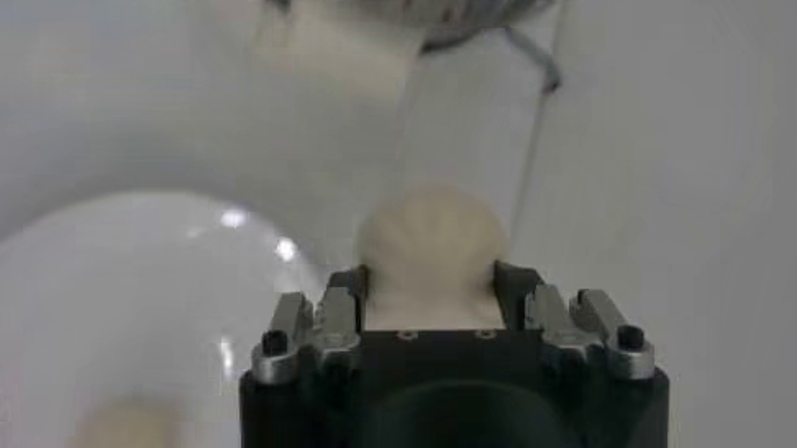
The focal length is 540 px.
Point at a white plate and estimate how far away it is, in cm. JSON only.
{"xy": [115, 306], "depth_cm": 42.9}
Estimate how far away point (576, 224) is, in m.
0.551
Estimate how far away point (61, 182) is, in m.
0.417
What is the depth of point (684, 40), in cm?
52.4
